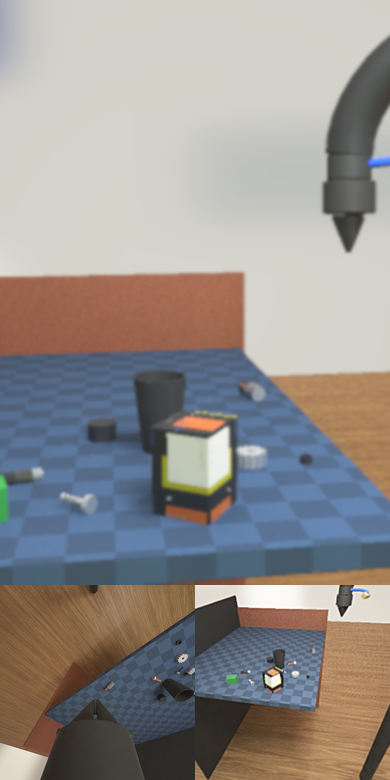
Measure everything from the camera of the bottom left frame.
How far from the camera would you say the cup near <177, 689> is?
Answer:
353 mm.
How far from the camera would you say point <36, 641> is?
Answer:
1160 mm.
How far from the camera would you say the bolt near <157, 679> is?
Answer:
403 mm.
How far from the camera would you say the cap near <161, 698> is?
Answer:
457 mm.
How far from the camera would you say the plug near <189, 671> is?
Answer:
383 mm.
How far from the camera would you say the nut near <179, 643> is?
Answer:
327 mm.
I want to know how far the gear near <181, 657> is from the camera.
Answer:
346 mm.
